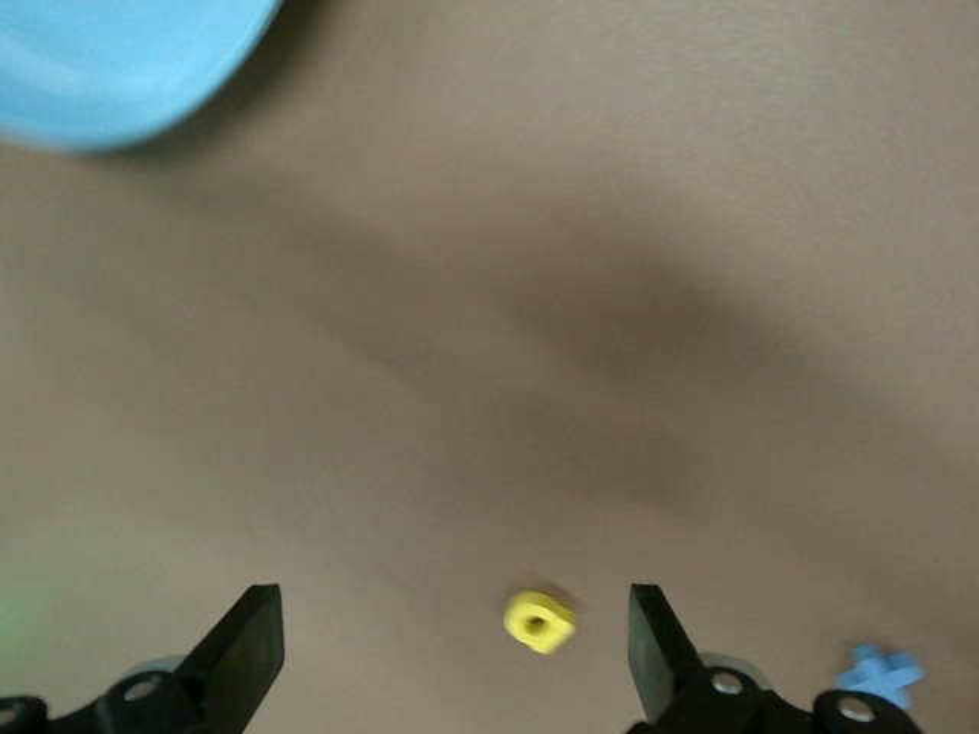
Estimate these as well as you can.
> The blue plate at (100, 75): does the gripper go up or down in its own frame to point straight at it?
Up.
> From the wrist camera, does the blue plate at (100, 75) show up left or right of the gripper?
Left.
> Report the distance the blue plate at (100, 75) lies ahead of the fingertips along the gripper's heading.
45 mm.
